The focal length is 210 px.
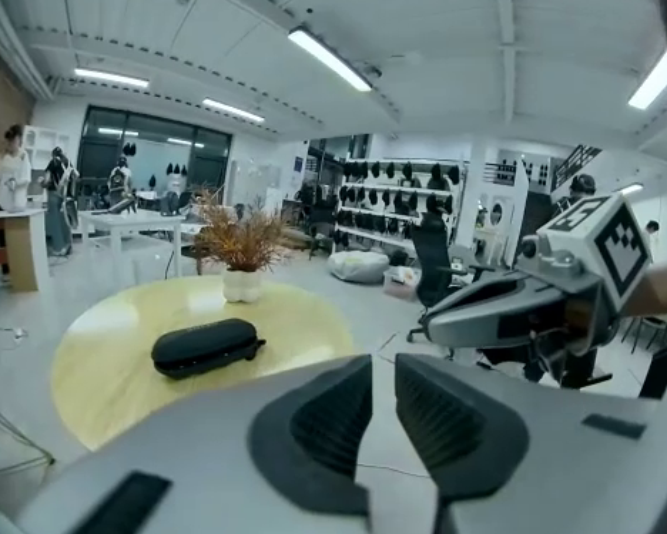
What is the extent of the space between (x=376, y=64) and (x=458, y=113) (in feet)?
5.180

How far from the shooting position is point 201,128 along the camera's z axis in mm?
4361

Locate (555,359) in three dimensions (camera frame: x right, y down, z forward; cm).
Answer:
(16.5, 7.8, 10.5)

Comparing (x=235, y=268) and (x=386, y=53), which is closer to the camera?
(x=235, y=268)

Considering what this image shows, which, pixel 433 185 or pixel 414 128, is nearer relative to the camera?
pixel 433 185

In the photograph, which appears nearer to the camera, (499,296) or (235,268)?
(499,296)

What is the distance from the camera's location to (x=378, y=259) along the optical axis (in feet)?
9.708

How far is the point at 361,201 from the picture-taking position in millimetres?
3375

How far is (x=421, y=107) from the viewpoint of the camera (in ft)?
8.869

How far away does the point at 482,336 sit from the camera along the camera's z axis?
0.127 m

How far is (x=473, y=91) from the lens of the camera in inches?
73.50

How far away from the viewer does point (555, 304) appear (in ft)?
0.321

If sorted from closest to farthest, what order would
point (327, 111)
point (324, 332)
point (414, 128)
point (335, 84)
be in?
point (324, 332) < point (335, 84) < point (414, 128) < point (327, 111)

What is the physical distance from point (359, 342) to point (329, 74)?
3400mm

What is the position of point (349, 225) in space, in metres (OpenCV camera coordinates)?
(0.266, -0.702, 3.602)

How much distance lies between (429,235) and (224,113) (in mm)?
5094

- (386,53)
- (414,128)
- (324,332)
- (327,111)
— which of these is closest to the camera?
(324,332)

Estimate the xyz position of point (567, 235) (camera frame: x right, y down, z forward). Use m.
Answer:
(0.179, -0.022, 0.104)

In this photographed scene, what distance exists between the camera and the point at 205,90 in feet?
9.168

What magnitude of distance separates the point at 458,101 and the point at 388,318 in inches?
123.36

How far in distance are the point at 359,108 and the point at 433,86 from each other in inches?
61.41

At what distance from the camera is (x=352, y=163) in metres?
3.338

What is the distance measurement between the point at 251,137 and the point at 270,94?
1.980 meters
